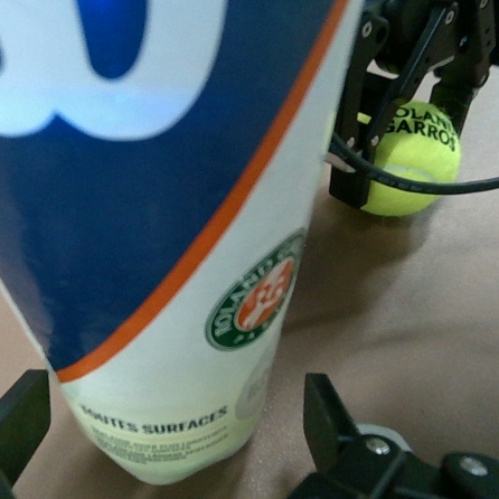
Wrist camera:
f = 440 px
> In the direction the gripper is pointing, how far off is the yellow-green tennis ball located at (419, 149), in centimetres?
6.4
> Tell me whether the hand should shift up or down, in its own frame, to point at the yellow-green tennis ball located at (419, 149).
up
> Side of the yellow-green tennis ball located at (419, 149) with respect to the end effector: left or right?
right
